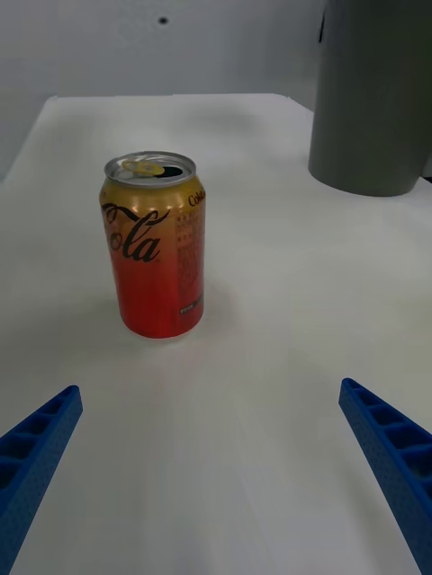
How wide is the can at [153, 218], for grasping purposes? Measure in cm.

6.0 cm

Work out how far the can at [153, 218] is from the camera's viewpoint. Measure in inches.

7.7 in

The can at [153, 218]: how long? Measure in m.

0.126 m

